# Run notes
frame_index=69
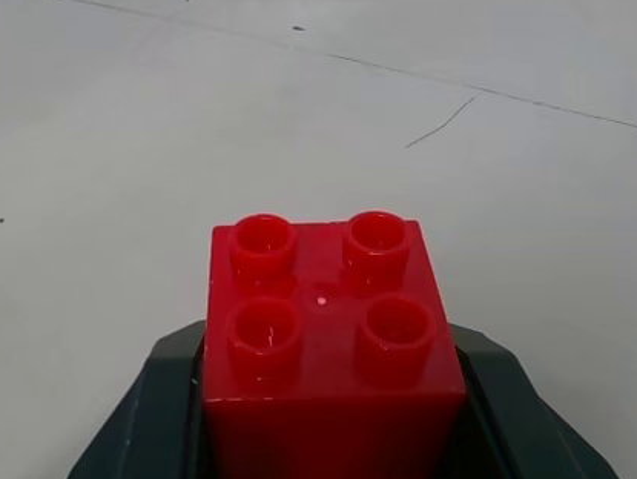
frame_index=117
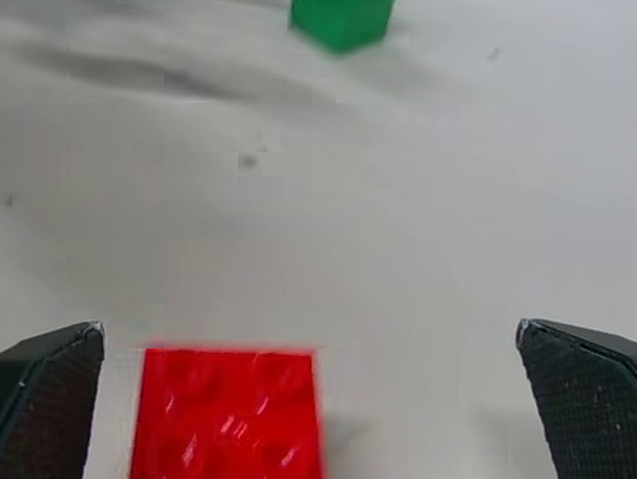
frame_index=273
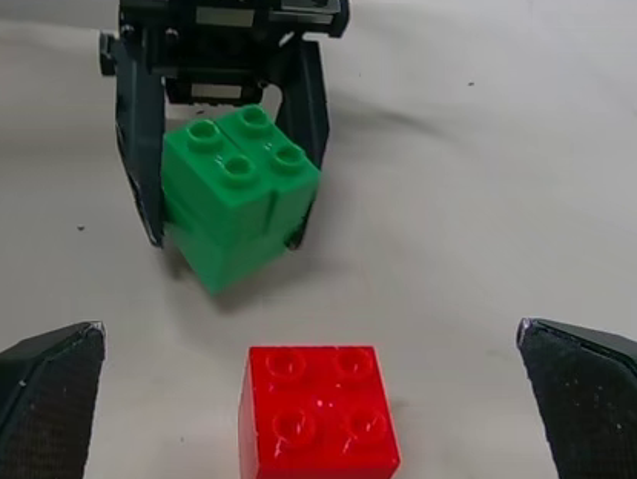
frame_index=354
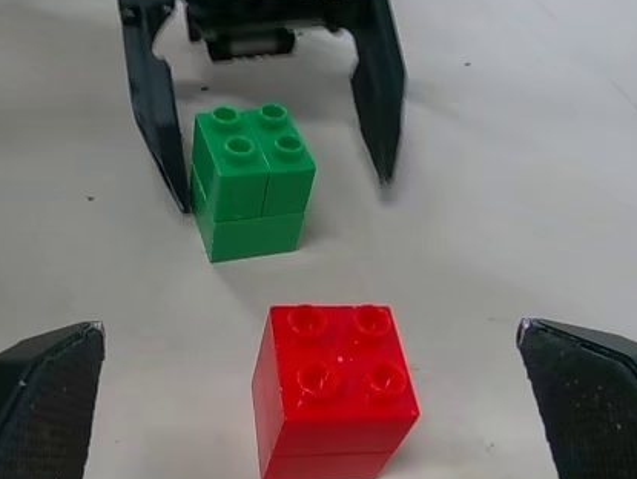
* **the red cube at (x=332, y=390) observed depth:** 12.9 centimeters.
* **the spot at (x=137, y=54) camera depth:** 20.6 centimeters.
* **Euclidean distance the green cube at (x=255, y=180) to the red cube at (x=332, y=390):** 7.4 centimeters.
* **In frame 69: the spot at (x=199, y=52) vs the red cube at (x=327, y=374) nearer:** The red cube at (x=327, y=374).
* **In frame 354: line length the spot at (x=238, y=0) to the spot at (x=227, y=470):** 16.0 centimeters.
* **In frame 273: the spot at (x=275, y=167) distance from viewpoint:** 17.2 centimeters.
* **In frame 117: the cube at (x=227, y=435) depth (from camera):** 9.8 centimeters.
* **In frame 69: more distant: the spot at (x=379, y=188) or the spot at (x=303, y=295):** The spot at (x=379, y=188).
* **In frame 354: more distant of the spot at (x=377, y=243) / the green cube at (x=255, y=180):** The spot at (x=377, y=243).
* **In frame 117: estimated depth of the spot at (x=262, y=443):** 9.8 centimeters.
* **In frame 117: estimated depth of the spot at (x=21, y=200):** 17.3 centimeters.
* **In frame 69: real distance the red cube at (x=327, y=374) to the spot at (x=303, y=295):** 1.3 centimeters.
